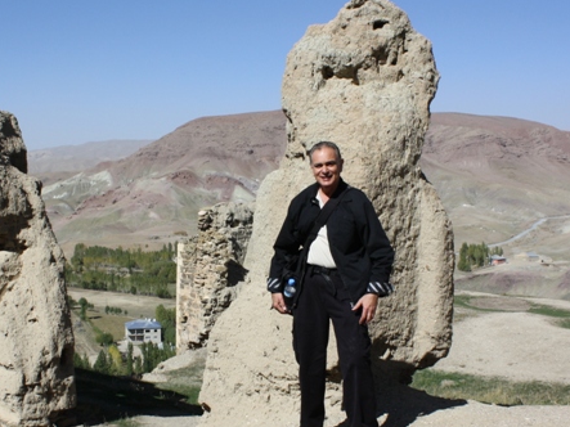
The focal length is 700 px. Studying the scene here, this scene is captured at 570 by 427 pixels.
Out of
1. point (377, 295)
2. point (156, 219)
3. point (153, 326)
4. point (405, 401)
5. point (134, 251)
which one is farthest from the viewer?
point (156, 219)

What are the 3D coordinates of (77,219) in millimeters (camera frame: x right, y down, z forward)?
(-19757, 545, 65617)

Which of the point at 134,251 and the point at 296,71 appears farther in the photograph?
the point at 134,251

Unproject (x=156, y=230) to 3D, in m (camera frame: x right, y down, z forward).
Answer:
(-10.98, 1.48, 59.05)

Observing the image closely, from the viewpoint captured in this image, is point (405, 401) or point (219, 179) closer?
point (405, 401)

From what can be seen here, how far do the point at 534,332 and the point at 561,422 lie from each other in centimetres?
1120

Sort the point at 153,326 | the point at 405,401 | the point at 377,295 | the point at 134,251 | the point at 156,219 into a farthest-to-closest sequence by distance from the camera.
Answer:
the point at 156,219
the point at 134,251
the point at 153,326
the point at 405,401
the point at 377,295

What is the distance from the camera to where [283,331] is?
5.29 metres

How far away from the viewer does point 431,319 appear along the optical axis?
5.37m

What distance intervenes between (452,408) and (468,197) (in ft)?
211

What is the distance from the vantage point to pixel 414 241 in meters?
5.41

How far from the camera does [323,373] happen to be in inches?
180

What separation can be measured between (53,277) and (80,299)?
25715 millimetres

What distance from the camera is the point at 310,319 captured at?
176 inches

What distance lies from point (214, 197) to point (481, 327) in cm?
5376

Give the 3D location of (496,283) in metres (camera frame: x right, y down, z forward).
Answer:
(8.15, 2.74, 27.65)

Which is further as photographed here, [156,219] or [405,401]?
[156,219]

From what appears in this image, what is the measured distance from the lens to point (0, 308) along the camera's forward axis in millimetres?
6142

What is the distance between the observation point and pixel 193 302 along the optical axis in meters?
14.5

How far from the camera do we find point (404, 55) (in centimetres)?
571

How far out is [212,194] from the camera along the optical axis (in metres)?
69.7

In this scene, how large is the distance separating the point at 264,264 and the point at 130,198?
211ft

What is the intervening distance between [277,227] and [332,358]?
3.66 ft
